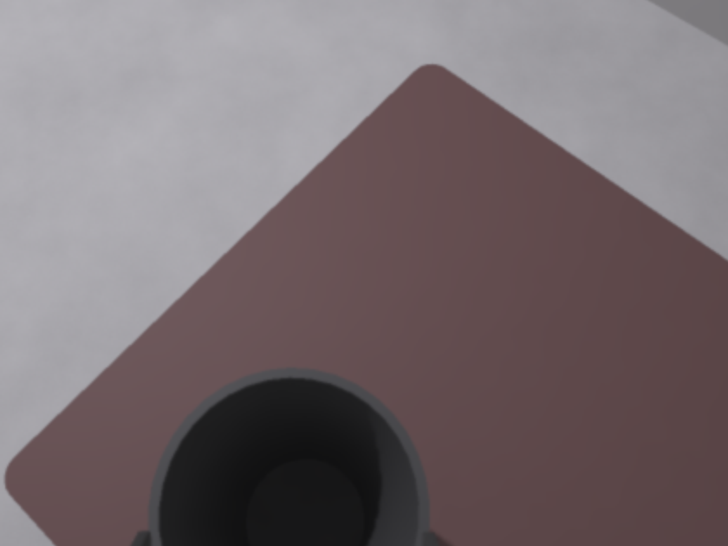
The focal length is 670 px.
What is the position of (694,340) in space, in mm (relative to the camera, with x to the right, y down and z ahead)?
(152, 31, 318)

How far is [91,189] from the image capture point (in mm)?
338

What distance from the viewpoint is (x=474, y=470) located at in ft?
0.959

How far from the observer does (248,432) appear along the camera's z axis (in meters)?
0.232

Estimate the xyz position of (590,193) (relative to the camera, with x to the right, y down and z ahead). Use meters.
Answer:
(0.114, -0.040, 0.346)

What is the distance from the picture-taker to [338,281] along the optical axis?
1.061ft

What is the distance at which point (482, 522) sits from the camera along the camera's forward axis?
28.4 centimetres

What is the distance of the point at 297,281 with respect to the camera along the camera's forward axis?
322mm

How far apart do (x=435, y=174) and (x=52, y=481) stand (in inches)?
9.03

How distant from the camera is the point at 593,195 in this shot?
0.346 m

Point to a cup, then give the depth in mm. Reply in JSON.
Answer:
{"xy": [288, 517], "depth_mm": 278}

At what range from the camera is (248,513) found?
10.94 inches
